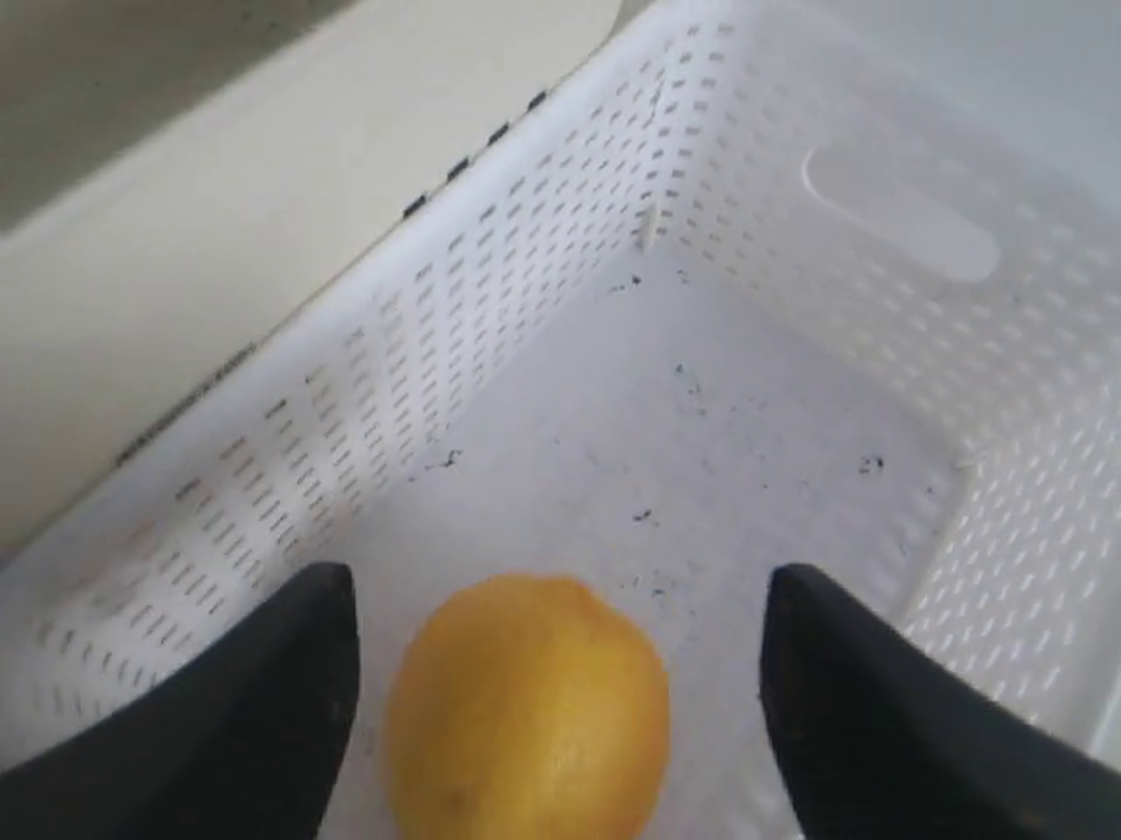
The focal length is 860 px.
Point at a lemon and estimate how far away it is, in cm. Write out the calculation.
Pixel: (528, 718)
Edge pixels: (387, 707), (668, 707)
Size in the image = 668 - 387 = 281 px
Real size ≈ 5.6 cm
Distance from the camera = focal length · real size / size in the image = 860 · 5.6 / 281 = 17.1 cm
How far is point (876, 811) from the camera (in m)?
0.084
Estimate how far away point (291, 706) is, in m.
0.093
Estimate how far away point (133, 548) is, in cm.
14.2
